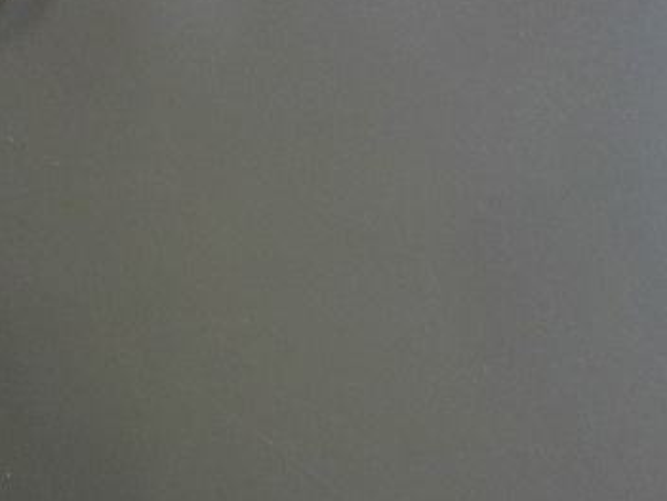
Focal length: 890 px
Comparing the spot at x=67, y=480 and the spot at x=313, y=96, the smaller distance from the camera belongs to the spot at x=67, y=480.
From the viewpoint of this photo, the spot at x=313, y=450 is 29 cm away.
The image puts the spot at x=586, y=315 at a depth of 31 cm.
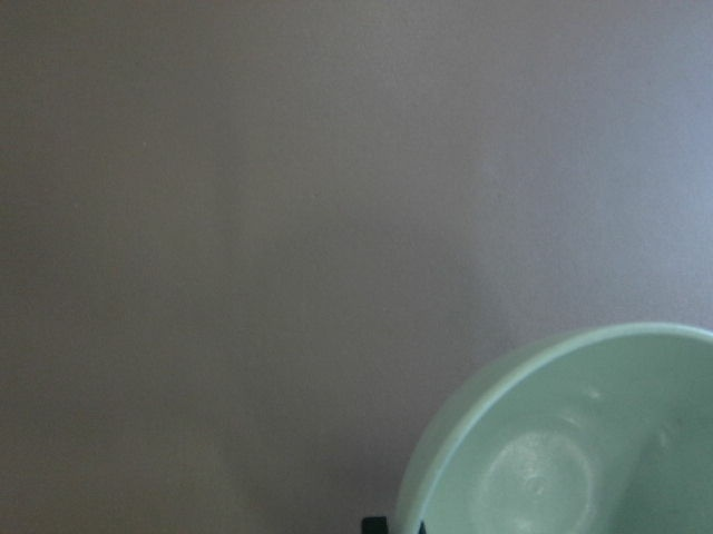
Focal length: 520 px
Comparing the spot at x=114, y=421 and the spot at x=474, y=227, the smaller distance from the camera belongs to the spot at x=114, y=421.
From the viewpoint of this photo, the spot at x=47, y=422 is 18 cm away.
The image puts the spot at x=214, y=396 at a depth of 20 cm.
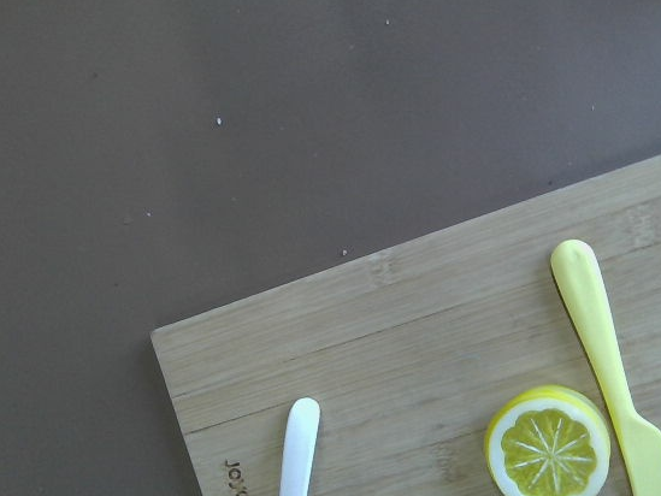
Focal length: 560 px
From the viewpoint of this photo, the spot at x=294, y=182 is 33 cm away.
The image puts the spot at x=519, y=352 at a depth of 29 cm.
